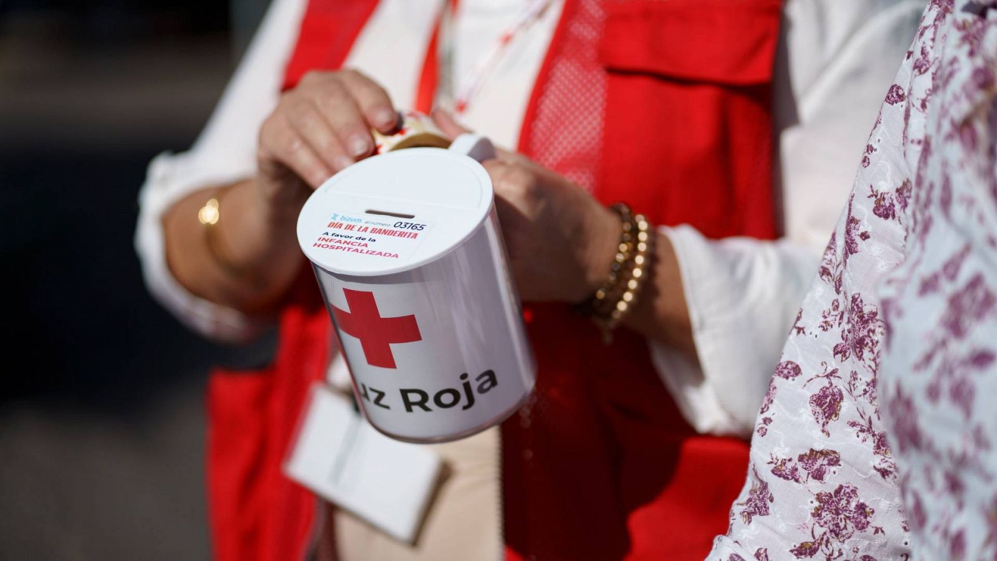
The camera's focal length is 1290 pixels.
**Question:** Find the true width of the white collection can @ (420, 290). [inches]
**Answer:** 3.3 in.

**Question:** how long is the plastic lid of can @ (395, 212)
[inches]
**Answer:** 3.5 in.

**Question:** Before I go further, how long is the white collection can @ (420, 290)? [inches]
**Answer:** 5.2 in.

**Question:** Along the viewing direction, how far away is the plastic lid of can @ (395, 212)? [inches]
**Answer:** 22.8 in.

